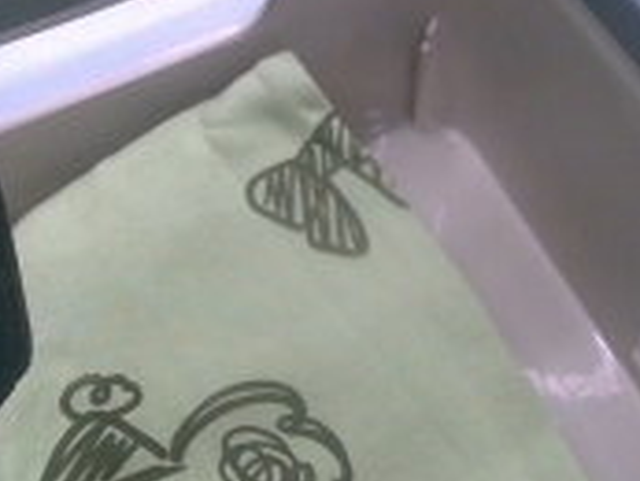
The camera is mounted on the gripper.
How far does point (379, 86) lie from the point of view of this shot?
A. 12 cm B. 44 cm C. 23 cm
C. 23 cm
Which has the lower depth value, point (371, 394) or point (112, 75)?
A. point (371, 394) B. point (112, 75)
A. point (371, 394)
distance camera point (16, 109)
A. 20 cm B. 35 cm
A. 20 cm
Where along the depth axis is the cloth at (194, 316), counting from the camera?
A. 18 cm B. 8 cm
A. 18 cm
